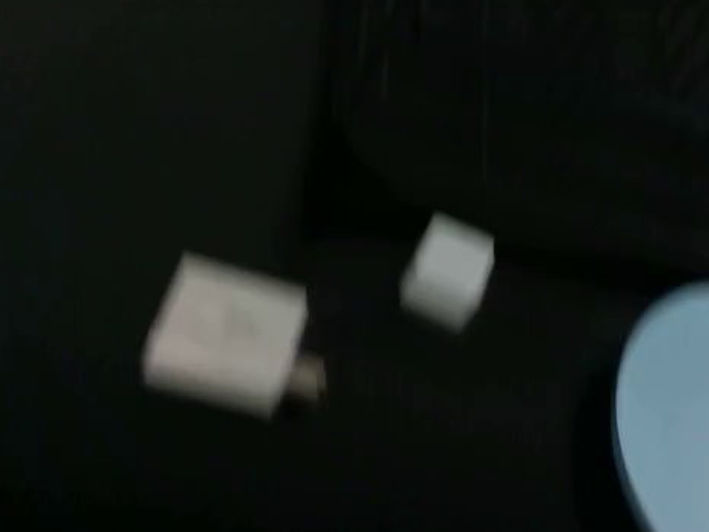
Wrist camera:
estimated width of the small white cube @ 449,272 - 0.04 meters
